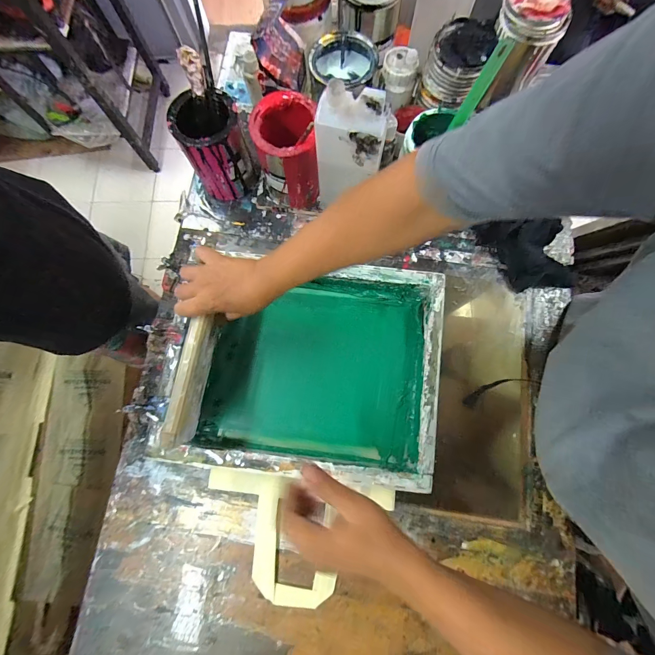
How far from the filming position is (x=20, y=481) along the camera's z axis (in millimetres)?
833

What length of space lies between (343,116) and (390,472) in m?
0.51

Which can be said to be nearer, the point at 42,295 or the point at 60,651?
the point at 42,295

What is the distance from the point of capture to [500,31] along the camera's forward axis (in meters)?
0.52

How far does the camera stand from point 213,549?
0.50 meters

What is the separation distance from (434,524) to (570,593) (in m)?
0.22

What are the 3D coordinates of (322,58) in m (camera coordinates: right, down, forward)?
(-0.009, -0.452, 0.523)

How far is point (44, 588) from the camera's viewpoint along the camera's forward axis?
1.19 metres

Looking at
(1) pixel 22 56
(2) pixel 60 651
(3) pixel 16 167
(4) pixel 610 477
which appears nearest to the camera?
(4) pixel 610 477

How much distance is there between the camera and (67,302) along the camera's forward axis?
0.69 metres

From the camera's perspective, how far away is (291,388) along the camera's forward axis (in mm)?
551

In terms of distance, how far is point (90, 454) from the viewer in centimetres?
121.6

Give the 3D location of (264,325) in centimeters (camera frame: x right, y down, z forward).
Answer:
(-11.4, -0.5, 55.8)

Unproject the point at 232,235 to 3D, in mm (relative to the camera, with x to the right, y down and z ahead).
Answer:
(-184, -179, 605)

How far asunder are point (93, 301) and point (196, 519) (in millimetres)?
538

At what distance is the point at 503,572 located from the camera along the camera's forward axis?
48.4cm

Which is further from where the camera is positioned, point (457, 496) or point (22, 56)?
point (22, 56)

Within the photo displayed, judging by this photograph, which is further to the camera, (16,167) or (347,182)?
(16,167)

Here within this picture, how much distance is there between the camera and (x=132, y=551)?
0.50 meters

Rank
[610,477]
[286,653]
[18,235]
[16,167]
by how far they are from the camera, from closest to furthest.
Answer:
1. [610,477]
2. [286,653]
3. [18,235]
4. [16,167]

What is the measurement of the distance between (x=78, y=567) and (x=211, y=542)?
0.97 m

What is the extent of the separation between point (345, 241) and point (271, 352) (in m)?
0.29

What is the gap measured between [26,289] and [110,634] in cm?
64.0
